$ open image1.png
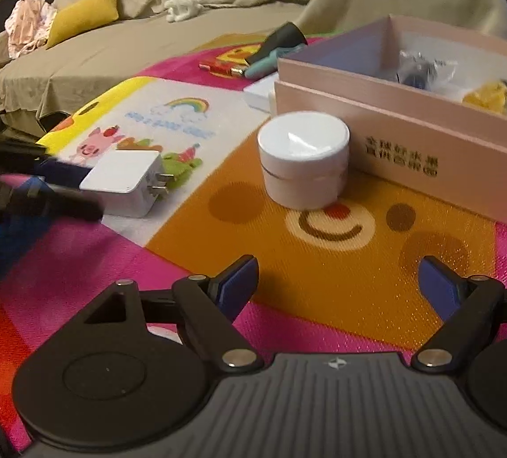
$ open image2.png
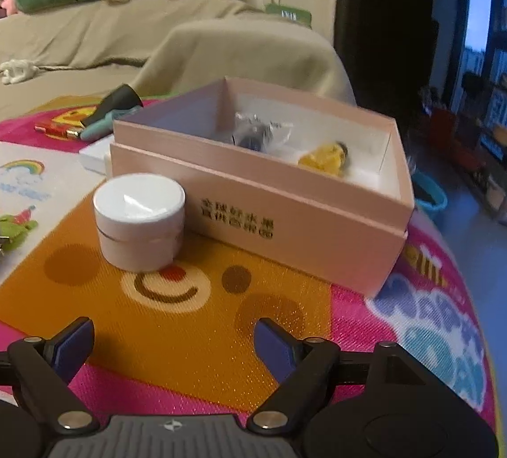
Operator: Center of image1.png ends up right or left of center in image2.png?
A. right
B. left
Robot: B
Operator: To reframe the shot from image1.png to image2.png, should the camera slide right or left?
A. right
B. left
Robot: A
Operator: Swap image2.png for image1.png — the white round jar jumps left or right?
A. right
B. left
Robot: A
